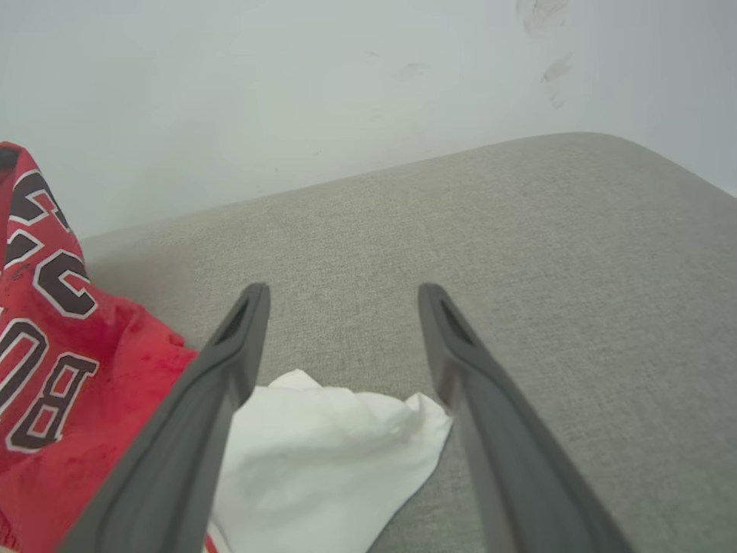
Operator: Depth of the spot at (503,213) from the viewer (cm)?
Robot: About 32.5cm.
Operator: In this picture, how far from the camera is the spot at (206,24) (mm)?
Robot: About 463mm.
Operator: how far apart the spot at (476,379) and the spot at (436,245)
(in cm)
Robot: About 22.7cm.
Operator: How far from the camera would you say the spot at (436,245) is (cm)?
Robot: About 30.1cm.
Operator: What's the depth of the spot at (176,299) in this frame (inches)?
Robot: About 11.7in.
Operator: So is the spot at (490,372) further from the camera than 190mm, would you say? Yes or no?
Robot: No.
